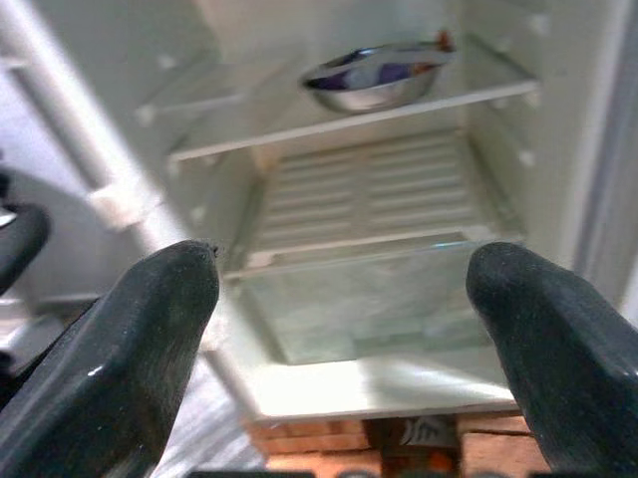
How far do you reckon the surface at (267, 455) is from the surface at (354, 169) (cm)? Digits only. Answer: 54.5
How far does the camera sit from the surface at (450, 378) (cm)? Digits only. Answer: 60.4
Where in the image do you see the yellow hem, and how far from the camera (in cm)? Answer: no yellow hem visible
